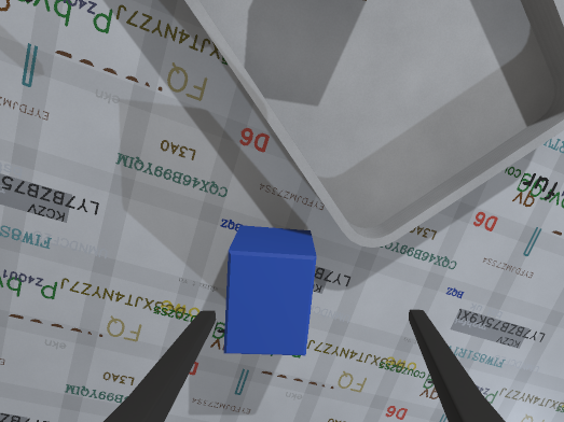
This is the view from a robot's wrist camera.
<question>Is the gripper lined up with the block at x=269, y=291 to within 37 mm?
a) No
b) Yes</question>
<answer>b) Yes</answer>
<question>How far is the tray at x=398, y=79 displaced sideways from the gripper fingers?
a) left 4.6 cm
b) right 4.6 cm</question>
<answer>b) right 4.6 cm</answer>
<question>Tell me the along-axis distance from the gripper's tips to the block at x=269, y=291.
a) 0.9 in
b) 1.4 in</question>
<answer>a) 0.9 in</answer>
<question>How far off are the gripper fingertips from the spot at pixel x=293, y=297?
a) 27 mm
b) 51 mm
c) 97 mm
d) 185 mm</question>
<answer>a) 27 mm</answer>
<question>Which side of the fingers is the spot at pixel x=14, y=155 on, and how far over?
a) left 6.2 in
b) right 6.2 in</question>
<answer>a) left 6.2 in</answer>
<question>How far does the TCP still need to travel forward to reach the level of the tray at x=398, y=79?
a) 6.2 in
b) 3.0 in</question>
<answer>b) 3.0 in</answer>
